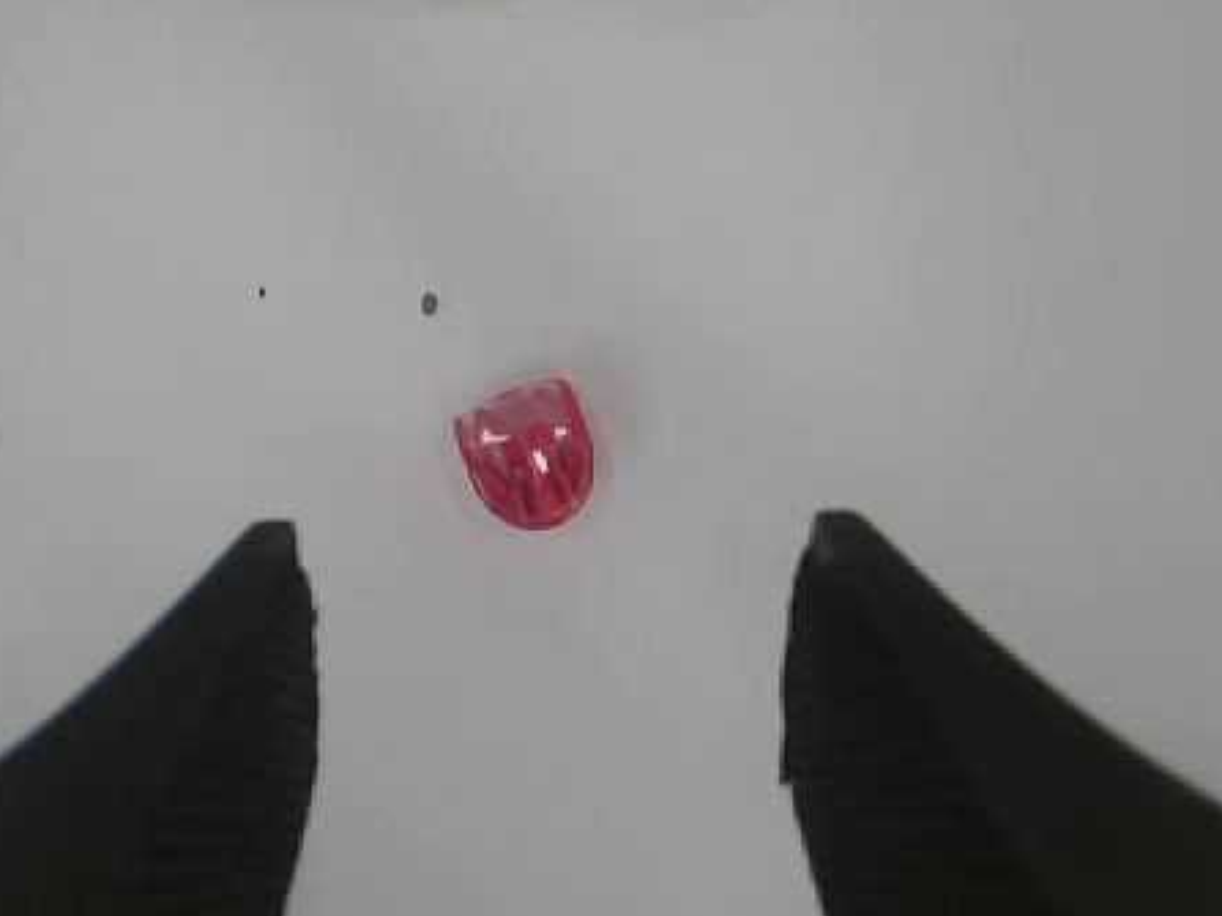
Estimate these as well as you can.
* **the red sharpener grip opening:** 37 mm
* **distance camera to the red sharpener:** 381 mm
